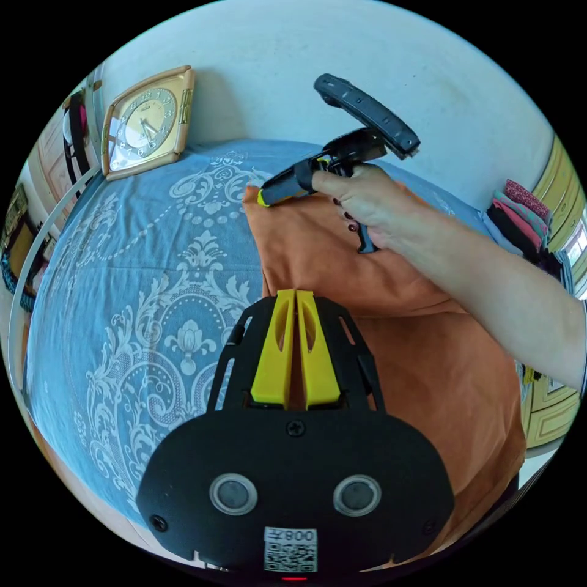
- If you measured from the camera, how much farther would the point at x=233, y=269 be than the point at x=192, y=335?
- 51 mm
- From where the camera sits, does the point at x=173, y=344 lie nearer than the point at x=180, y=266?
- Yes
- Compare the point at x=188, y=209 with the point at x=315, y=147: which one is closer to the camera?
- The point at x=188, y=209
